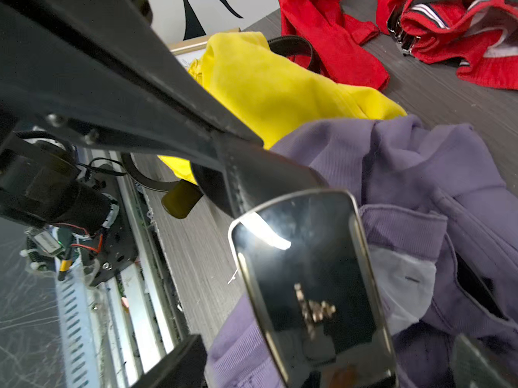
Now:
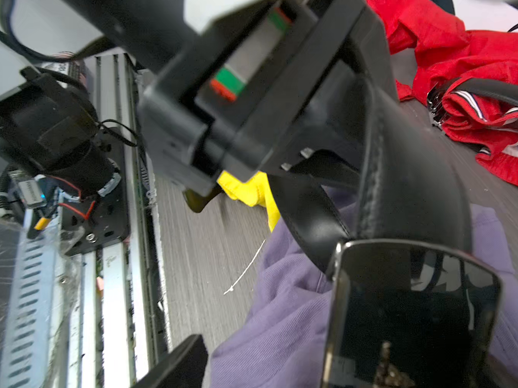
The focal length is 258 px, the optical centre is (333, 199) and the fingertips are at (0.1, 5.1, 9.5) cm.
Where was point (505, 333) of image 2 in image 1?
[494, 249]
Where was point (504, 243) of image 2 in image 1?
[486, 157]
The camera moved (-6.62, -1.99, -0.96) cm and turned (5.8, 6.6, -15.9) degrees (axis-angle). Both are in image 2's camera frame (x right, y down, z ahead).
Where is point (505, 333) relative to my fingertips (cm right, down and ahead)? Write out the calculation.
Same point in image 1: (494, 249)
Lens distortion: small
Corrected for the turn = (494, 249) rotated by (-5.8, -6.6, 15.9) degrees = (438, 310)
Shift in x = 438 - 505 = -67 px
Pixels from centre = 438 - 333 = 105 px
Depth = (focal length × move right - pixels from centre × move ahead) / shift = (258 × (-6.62) - 105 × (-0.96)) / (-67) = (-1707.96 - (-100.8)) / (-67) = -1607.16 / (-67) = 24.0 cm
Right of the camera ≈ 16.0 cm
Down from the camera ≈ 11.6 cm
From the fingertips = (right, down, depth) - fingertips = (16.0, 11.6, 24.0) - (0.1, 5.1, 9.5) = (15.9, 6.5, 14.5) cm
Would closing now pinch that exact spot? no
